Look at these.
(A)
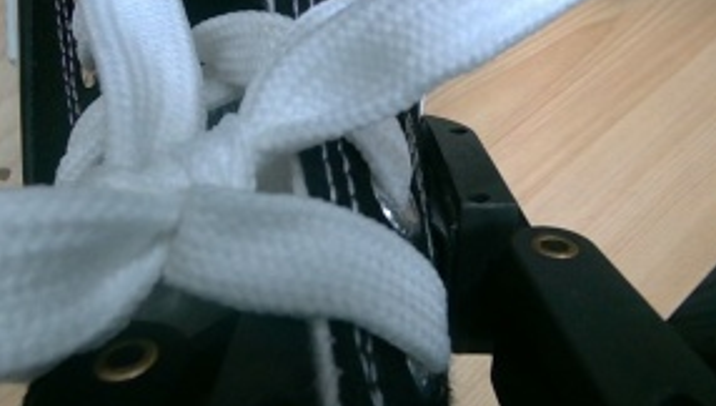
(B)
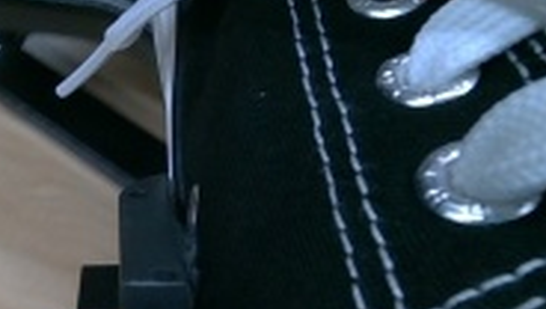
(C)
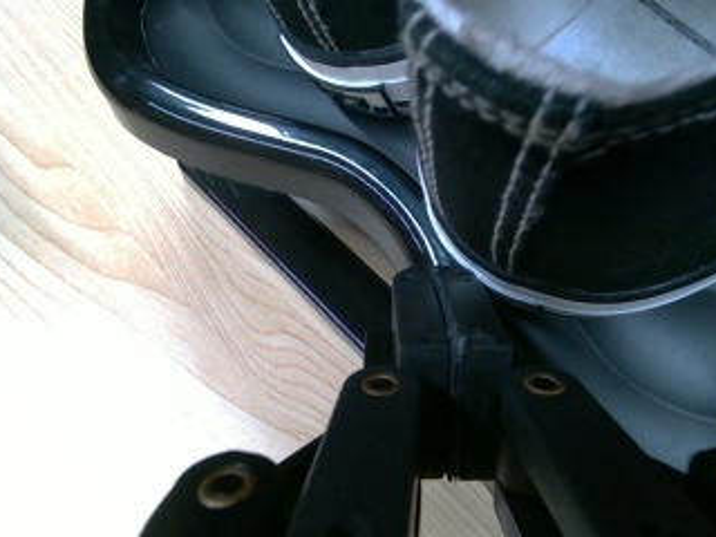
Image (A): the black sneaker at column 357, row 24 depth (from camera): 7.6 cm
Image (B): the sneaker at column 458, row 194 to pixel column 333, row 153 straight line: 1.4 cm
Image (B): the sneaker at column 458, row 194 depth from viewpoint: 7.3 cm
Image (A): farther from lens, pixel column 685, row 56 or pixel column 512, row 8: pixel column 685, row 56
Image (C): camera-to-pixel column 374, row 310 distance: 22.4 cm
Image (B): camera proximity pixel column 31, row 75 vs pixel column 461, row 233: pixel column 461, row 233
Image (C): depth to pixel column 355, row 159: 12.9 cm
